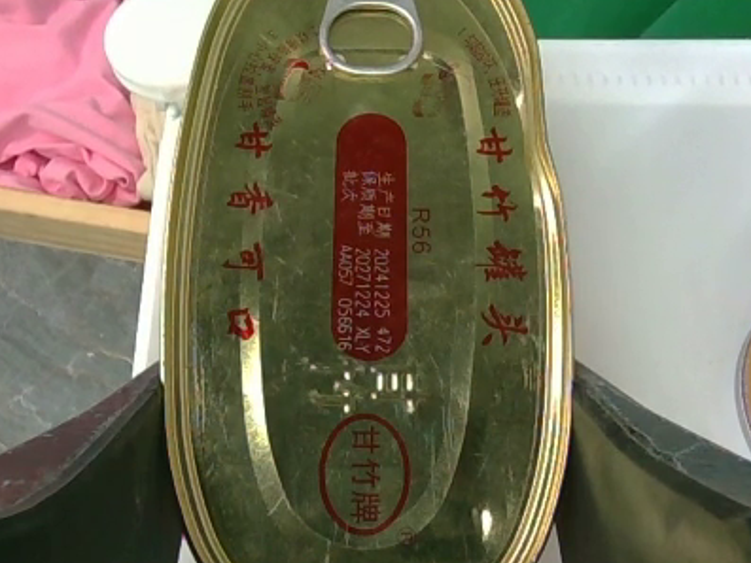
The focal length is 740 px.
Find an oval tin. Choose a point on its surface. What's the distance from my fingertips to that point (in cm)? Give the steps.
Where the fingertips would meet: at (369, 375), depth ≈ 14.9 cm
Oval tin: at (367, 318), depth ≈ 12.7 cm
Forward = object depth - fingertip depth = 12.7 - 14.9 = -2.2 cm
Right of the fingertips ≈ 0.0 cm
Down from the fingertips ≈ -1.2 cm
Straight-line distance = √(forward² + right² + down²) = √((-2.2)² + 0.0² + (-1.2)²) = 2.5 cm
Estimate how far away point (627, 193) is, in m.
0.19
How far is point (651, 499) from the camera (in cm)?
8.9
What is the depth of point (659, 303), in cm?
17.8
